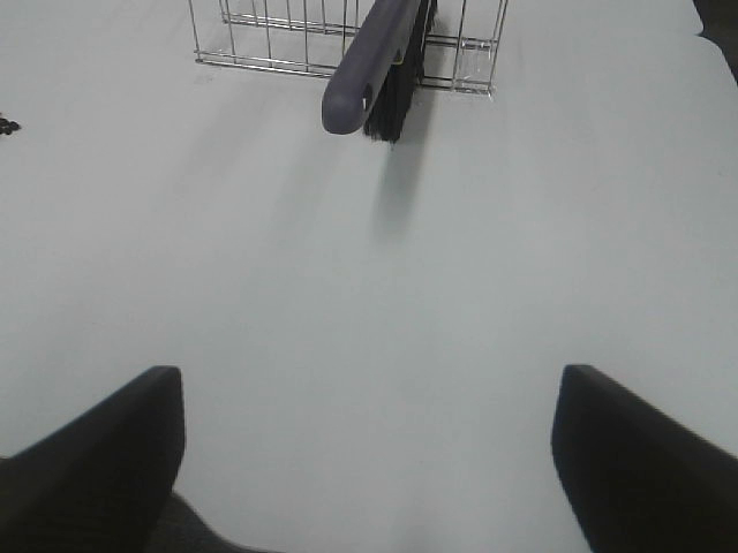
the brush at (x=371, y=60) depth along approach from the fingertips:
0.29 metres
